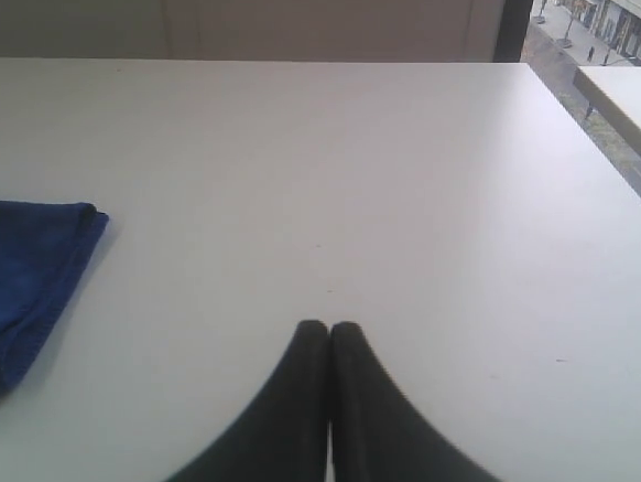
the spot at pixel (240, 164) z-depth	49.0 centimeters
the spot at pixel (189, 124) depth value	55.3 centimeters
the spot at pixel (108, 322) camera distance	33.8 centimeters
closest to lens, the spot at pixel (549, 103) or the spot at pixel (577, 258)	the spot at pixel (577, 258)
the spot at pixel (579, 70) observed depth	67.9 centimeters
